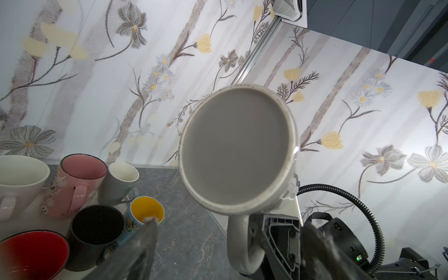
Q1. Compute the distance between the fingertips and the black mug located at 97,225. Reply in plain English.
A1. The gap is 39.7 cm.

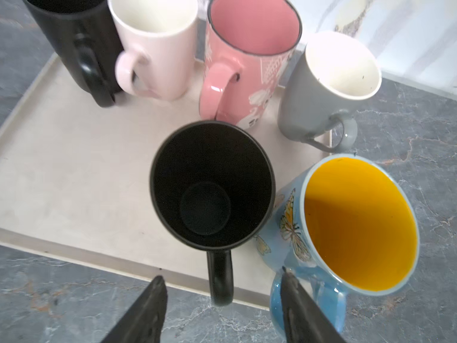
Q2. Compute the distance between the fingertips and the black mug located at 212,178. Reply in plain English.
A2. The gap is 13.9 cm.

